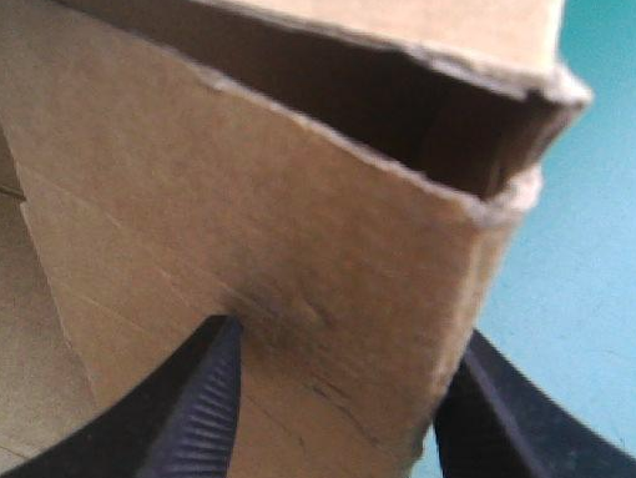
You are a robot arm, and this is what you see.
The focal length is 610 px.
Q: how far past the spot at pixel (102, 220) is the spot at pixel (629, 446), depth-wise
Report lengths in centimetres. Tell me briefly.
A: My estimate is 11.6 centimetres.
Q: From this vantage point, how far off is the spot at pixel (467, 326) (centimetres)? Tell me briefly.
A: About 9.4 centimetres.
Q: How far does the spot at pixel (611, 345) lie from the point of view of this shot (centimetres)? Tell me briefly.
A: Close to 26.3 centimetres.
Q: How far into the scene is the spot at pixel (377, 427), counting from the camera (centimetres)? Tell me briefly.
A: Looks like 11.8 centimetres.
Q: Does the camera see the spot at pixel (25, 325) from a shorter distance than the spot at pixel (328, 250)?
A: No.
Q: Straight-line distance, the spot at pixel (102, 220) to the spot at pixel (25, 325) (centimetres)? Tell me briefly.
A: ~16.4 centimetres
